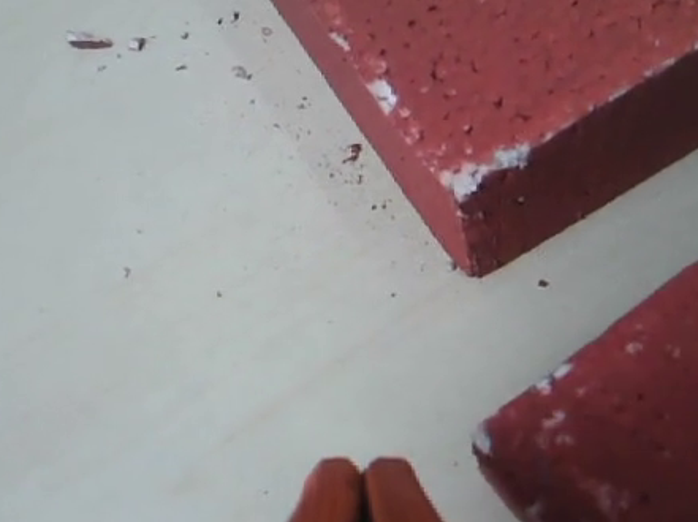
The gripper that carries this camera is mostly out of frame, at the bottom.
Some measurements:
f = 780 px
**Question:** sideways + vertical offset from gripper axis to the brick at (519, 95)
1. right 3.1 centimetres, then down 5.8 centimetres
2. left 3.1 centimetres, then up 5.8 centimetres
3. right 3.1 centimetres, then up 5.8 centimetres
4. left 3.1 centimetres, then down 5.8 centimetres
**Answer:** 3. right 3.1 centimetres, then up 5.8 centimetres

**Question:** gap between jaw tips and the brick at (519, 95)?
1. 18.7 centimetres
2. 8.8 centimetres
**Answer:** 2. 8.8 centimetres

